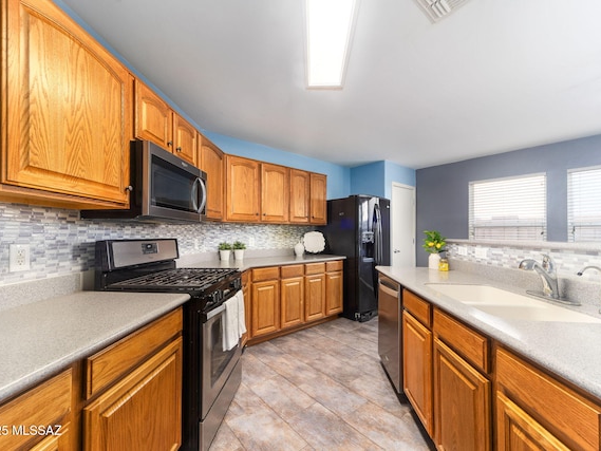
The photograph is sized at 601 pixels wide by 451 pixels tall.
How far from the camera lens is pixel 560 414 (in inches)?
24.9

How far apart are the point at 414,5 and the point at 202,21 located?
119 centimetres

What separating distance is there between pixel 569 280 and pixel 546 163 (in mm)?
3297

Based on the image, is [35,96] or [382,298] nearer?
[35,96]

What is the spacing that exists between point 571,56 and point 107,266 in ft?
10.9

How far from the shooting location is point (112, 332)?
33.8 inches

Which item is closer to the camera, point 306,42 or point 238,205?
point 306,42

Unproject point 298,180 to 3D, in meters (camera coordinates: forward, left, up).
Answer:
(3.45, 0.02, 0.63)

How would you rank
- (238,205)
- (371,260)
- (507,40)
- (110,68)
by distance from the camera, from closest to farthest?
(110,68) → (507,40) → (238,205) → (371,260)

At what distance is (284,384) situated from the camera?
196 cm

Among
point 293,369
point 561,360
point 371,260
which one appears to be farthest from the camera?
point 371,260

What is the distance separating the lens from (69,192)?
104 centimetres

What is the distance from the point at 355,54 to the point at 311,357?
255 centimetres

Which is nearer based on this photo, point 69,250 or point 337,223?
point 69,250

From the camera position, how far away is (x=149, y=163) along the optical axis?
1403 mm

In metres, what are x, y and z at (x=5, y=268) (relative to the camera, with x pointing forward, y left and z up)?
(1.10, 1.26, -0.19)

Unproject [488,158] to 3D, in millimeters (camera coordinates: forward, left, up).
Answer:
(3943, -3070, 1083)

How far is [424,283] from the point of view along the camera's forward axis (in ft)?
5.21

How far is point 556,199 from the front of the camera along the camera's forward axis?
333cm

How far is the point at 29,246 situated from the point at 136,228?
2.51 feet

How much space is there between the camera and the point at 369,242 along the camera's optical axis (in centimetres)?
345

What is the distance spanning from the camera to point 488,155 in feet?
12.9

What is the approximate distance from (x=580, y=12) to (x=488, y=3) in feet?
1.81
